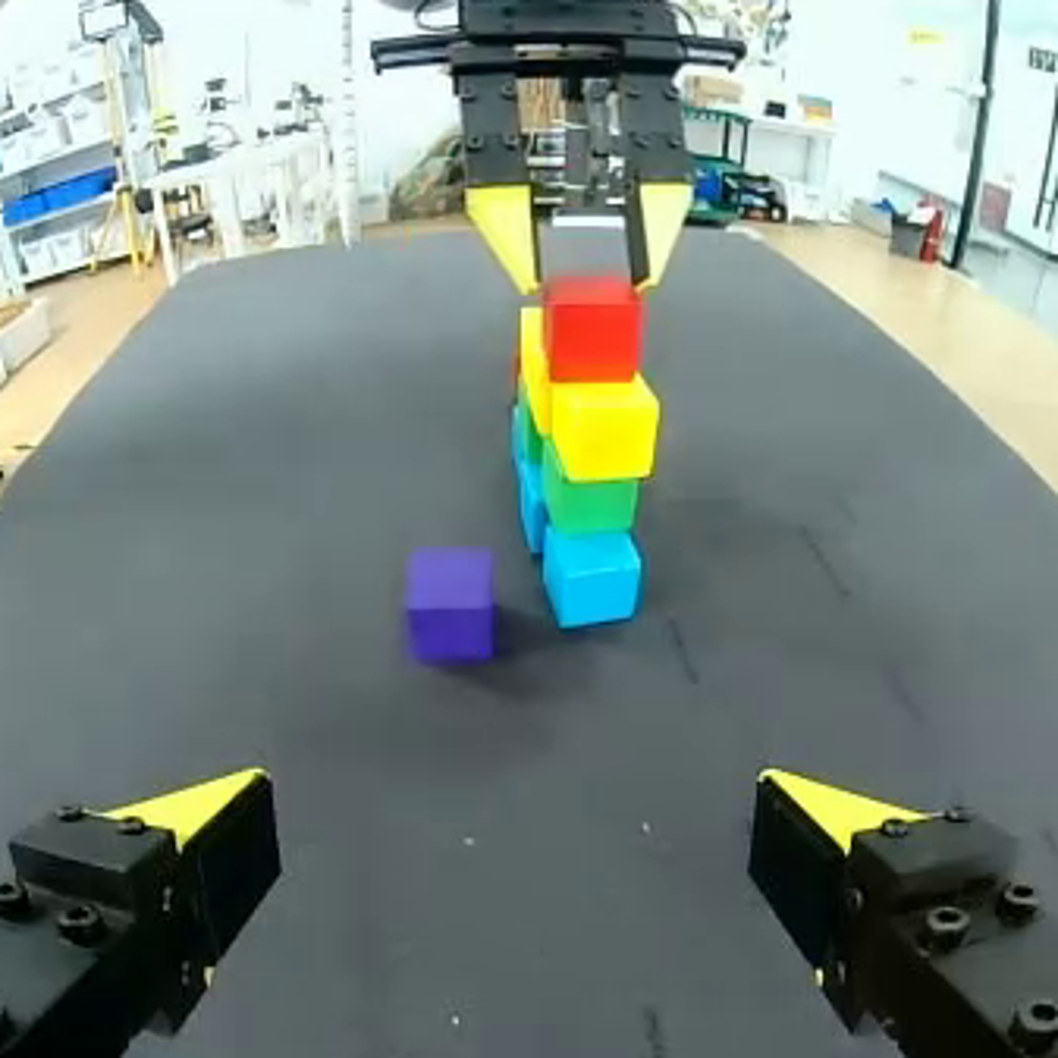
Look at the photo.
depth at the worktop @ x=896, y=604 ... 26.7 centimetres
required jaw opening for the purple cube @ x=453, y=604 ... 3.0 centimetres
longest side of the purple cube @ x=453, y=604 ... 4.3 centimetres
distance from camera to the purple cube @ x=453, y=604 ... 22.6 centimetres
